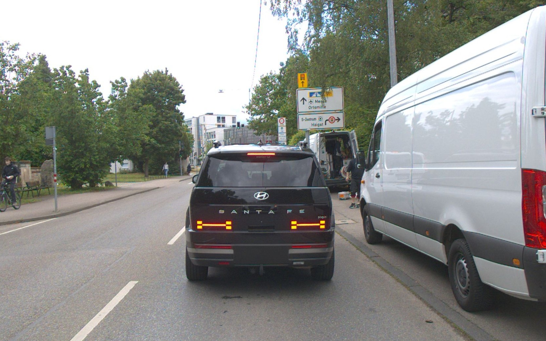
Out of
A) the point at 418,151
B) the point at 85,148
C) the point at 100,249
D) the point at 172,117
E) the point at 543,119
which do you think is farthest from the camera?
the point at 172,117

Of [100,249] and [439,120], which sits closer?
[439,120]

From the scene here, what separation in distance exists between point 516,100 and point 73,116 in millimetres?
30282

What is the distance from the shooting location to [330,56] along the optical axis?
22.3 metres

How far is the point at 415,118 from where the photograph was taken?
695cm

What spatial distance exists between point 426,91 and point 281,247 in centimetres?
257

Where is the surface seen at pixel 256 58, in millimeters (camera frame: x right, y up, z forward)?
(-771, 5095, 25131)

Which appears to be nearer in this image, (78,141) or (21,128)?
(21,128)

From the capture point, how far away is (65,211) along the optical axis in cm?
1946

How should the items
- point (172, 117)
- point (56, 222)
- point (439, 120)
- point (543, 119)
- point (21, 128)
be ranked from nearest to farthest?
point (543, 119) → point (439, 120) → point (56, 222) → point (21, 128) → point (172, 117)

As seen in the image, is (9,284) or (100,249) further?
(100,249)

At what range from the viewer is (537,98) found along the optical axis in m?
4.04

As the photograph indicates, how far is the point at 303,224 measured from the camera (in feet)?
20.0

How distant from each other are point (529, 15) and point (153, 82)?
57.0 metres

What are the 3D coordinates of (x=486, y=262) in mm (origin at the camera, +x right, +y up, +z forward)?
(1954, -800, 4931)

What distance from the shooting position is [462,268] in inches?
221

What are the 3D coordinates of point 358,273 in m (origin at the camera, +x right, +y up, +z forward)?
(1.18, -1.37, 7.47)

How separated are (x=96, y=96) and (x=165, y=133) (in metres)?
30.6

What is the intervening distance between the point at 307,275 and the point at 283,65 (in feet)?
192

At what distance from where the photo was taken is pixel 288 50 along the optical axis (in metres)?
23.6

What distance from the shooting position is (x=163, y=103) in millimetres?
58158

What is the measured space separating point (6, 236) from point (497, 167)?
12.1m

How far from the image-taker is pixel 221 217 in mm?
6017
